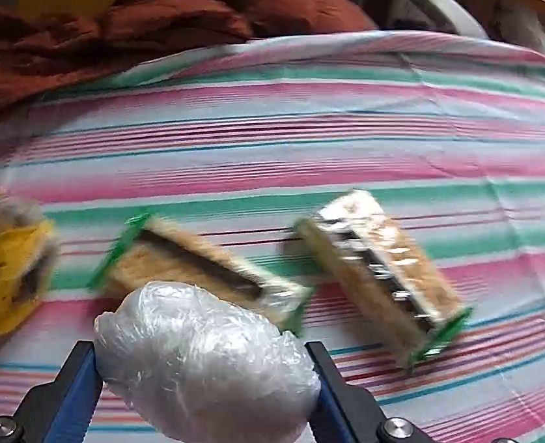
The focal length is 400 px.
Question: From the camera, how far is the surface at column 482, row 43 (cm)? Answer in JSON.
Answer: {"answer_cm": 38.0}

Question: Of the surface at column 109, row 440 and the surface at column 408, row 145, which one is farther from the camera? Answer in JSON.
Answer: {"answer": "surface at column 408, row 145"}

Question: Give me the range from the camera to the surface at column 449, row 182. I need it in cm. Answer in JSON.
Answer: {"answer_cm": 27.5}

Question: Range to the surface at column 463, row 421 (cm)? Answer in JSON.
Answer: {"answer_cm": 17.4}

